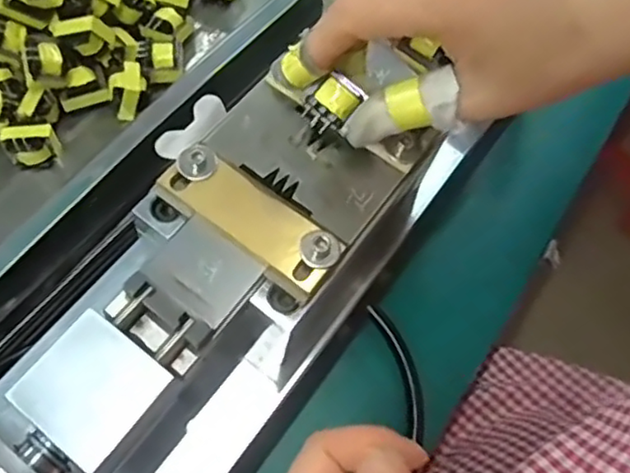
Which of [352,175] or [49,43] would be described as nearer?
[352,175]

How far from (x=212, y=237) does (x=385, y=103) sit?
0.278 feet

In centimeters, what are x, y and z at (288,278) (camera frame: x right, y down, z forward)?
(-1.0, 1.5, 23.9)

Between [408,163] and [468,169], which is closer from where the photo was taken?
[408,163]

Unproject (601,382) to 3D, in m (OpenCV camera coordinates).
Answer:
(0.189, 0.096, 0.446)

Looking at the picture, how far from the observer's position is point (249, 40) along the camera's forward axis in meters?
0.349

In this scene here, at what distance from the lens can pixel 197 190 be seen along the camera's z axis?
0.250 metres

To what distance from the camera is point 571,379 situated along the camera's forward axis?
1.474ft

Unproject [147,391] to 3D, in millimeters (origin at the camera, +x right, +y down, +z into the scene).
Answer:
(-57, 52, 213)

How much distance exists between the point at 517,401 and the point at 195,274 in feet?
0.933

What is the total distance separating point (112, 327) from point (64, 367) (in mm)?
20

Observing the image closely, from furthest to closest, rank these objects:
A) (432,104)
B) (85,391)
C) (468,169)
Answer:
1. (468,169)
2. (432,104)
3. (85,391)

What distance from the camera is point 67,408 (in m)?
0.206

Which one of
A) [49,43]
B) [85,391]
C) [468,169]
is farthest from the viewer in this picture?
[468,169]

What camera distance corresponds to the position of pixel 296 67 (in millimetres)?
252

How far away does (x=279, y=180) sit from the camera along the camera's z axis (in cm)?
26.2

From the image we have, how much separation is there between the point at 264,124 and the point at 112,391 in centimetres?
12.5

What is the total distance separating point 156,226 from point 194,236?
0.017 m

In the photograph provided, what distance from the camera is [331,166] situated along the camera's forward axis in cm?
26.8

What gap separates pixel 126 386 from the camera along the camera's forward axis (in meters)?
0.214

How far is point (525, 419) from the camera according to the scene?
0.422 meters

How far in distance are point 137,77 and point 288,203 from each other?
11.9 centimetres

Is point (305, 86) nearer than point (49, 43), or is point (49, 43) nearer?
point (305, 86)
